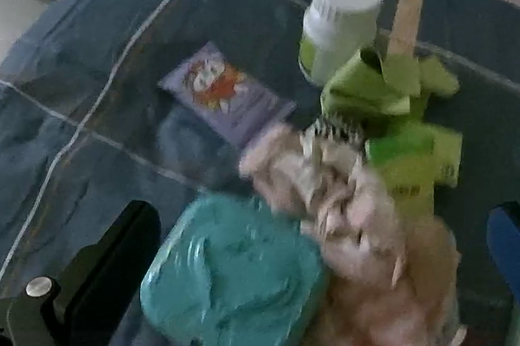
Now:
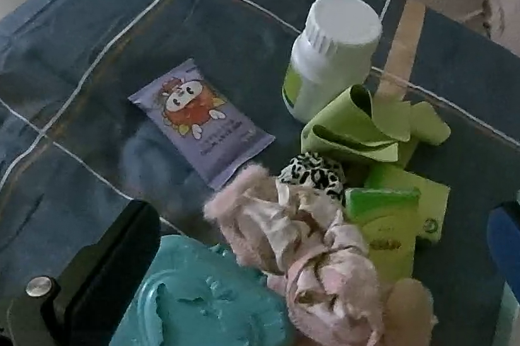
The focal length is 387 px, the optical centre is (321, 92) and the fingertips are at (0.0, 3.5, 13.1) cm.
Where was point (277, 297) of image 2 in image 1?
[310, 240]
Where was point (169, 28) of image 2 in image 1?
[187, 16]
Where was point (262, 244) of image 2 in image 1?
[293, 192]
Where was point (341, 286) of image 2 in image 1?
[365, 221]
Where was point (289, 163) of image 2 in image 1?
[312, 123]
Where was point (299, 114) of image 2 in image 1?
[316, 79]
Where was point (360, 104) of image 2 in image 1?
[371, 65]
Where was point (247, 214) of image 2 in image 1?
[277, 167]
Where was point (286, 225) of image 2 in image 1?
[312, 173]
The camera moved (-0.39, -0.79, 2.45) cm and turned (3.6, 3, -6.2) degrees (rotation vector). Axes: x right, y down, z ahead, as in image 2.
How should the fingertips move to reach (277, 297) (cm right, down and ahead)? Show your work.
Same point in image 1: (310, 240)
Lens distortion: too large to triangulate
Depth by eye ≈ 15.4 cm
Right of the camera ≈ -2.0 cm
Down from the camera ≈ 9.1 cm
Offset = (right, down, depth) − fingertips = (-2.0, 9.1, 15.4) − (0.0, 3.5, 13.1) = (-2.0, 5.6, 2.3) cm
Is that point where the fingertips would close? no
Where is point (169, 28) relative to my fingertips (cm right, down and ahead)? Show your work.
Same point in image 1: (187, 16)
Lens distortion: too large to triangulate
Depth by eye ≈ 31.5 cm
Right of the camera ≈ -13.2 cm
Down from the camera ≈ -5.6 cm
Offset = (right, down, depth) − fingertips = (-13.2, -5.6, 31.5) − (0.0, 3.5, 13.1) = (-13.2, -9.1, 18.4) cm
Is that point where the fingertips would close? no
